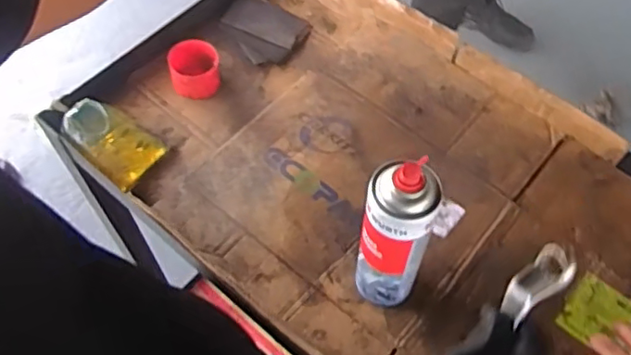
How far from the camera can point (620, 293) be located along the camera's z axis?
0.679 meters

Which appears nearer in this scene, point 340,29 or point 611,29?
point 340,29

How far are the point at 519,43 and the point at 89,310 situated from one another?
1733 mm

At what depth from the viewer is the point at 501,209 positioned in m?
0.735

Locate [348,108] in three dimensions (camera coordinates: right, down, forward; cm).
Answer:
(4.6, -9.4, 81.3)

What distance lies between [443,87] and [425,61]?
0.161 feet

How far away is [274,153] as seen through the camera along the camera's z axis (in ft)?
2.552

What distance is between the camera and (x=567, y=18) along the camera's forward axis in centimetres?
207.6

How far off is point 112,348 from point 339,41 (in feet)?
1.829

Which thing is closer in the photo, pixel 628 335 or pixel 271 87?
pixel 628 335

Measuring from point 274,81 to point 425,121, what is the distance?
221mm

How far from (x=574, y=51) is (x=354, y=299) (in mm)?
1615

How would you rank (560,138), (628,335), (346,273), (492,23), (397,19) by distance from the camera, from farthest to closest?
(492,23)
(397,19)
(560,138)
(346,273)
(628,335)

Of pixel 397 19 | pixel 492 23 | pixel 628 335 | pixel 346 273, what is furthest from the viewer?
pixel 492 23

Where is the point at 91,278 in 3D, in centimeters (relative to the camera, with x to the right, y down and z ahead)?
(-19.4, 8.7, 51.5)

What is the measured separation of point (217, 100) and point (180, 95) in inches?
2.03

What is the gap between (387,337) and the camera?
0.653m

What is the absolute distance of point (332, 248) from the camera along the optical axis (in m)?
0.711

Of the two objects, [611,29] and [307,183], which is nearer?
[307,183]

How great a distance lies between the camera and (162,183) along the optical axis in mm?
762

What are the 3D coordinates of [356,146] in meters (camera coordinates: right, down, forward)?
(0.053, -0.040, 0.779)

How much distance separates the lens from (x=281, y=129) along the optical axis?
79.7cm

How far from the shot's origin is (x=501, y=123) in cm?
79.7
